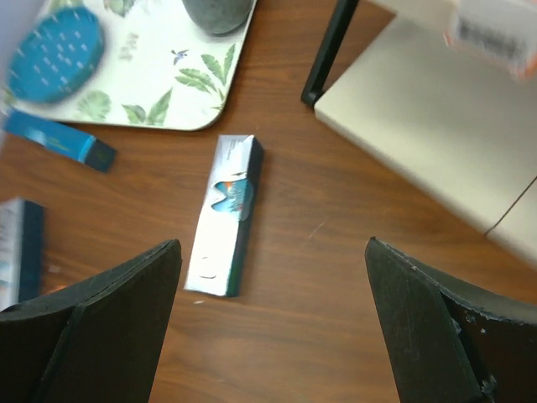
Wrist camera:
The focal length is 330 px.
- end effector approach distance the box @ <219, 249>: 11.2cm
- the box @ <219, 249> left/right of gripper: left
